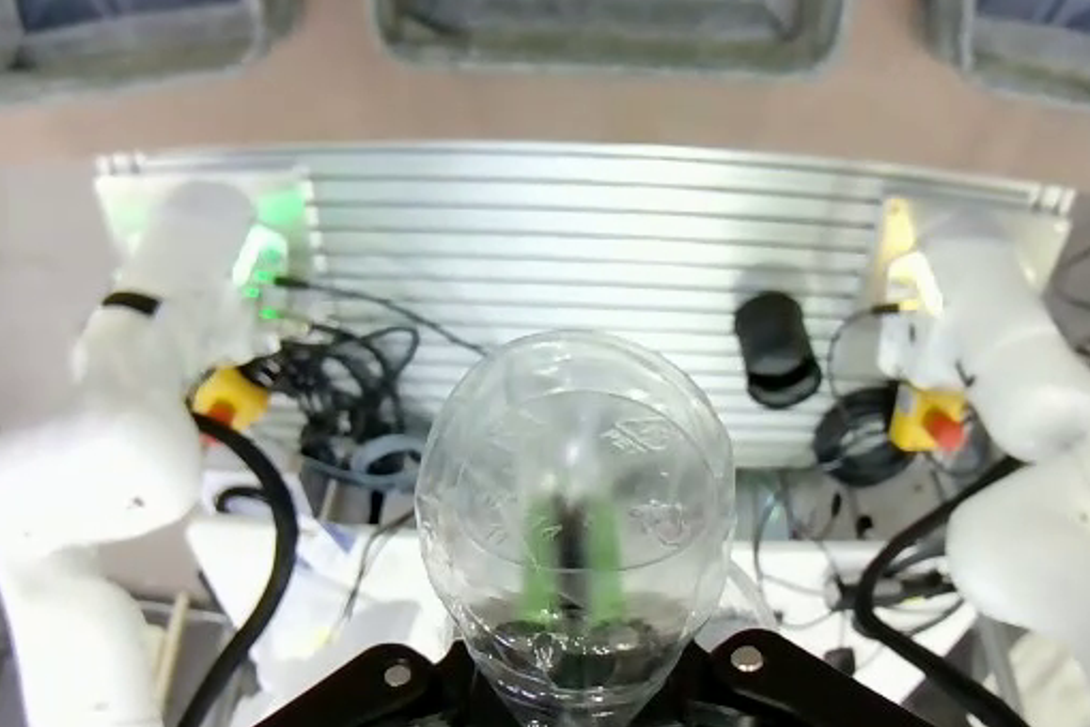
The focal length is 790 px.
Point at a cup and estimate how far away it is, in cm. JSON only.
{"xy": [580, 486], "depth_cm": 10.5}
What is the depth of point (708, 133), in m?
0.56
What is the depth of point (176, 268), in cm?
67.2
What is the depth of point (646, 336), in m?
0.87
